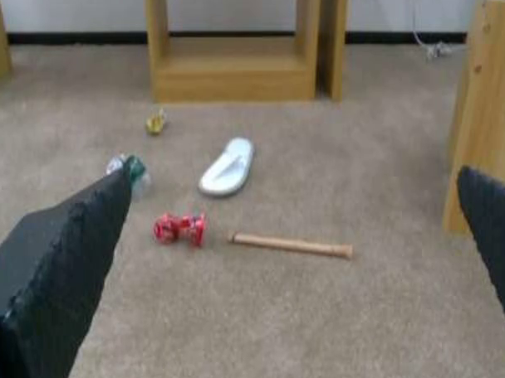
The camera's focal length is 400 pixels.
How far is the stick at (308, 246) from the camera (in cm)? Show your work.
Real span ≈ 26.2 cm
Edges: (230, 236), (352, 252)
Span in pixels = √((352 − 230)² + (252 − 236)²) = 123 px
Depth = focal length × real span / span in pixels = 400 × 26.2 / 123 = 85.2 cm
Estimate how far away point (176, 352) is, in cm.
66.0
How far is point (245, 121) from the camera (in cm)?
133.0
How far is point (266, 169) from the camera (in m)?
1.096
